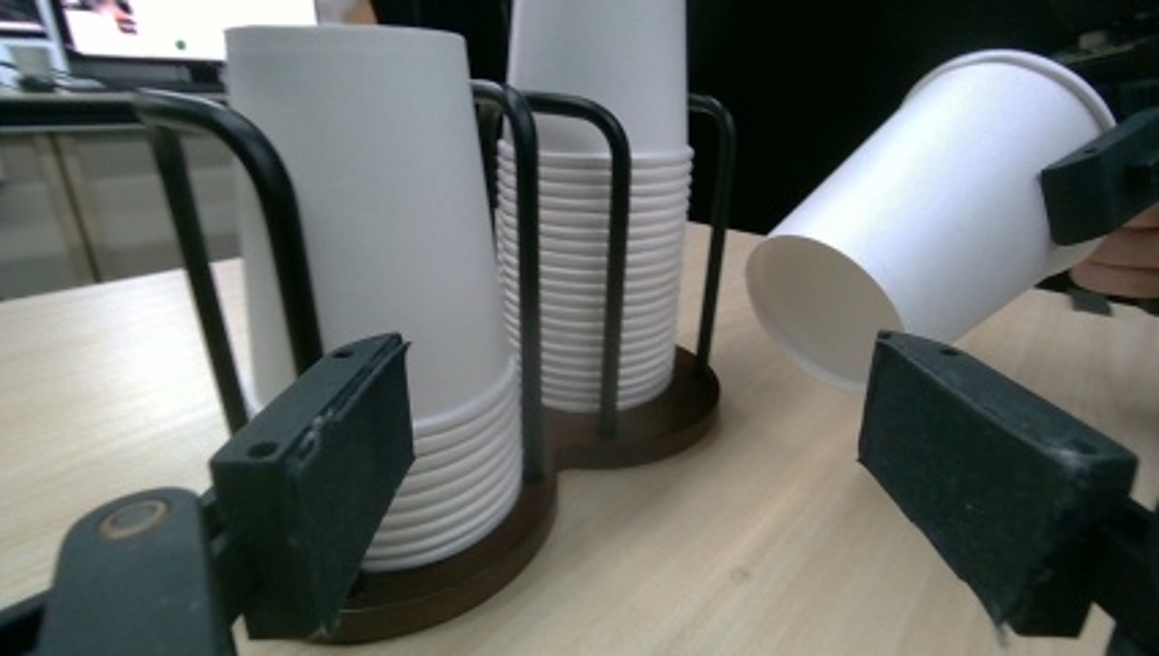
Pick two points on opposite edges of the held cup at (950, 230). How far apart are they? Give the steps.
Actual size ≈ 5.8 cm
Edges: (864, 143), (1014, 294)
Apparent size = √((1014 − 864)² + (294 − 143)²) = 213 px
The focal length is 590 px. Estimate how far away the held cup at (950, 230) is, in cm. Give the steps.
Distance from the camera = focal length × actual size ÷ apparent size = 590 × 5.8 ÷ 213 = 16.1 cm
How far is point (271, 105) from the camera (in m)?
0.122
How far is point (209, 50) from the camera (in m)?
1.523
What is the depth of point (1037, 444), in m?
0.061
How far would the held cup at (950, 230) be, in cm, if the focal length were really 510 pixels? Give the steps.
Distance from the camera = focal length × actual size ÷ apparent size = 510 × 5.8 ÷ 213 = 13.9 cm
